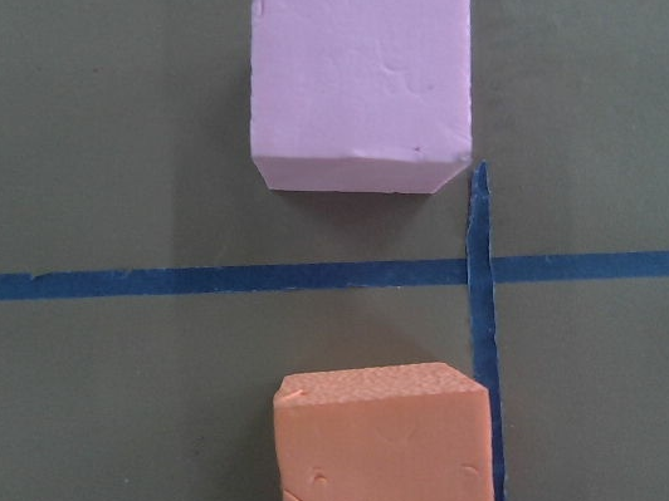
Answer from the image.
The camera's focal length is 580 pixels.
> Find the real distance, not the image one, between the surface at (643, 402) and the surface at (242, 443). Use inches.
The distance separating the surface at (643, 402) and the surface at (242, 443) is roughly 5.9 in.
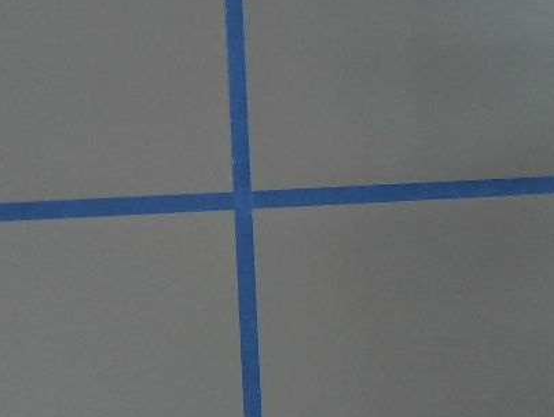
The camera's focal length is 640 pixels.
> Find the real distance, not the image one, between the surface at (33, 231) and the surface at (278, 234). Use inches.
The distance separating the surface at (33, 231) and the surface at (278, 234) is roughly 5.2 in.
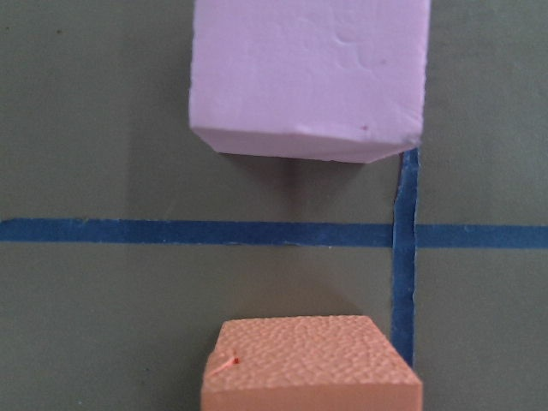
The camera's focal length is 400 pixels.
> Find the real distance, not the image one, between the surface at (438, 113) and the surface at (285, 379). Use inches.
The distance separating the surface at (438, 113) and the surface at (285, 379) is roughly 4.8 in.
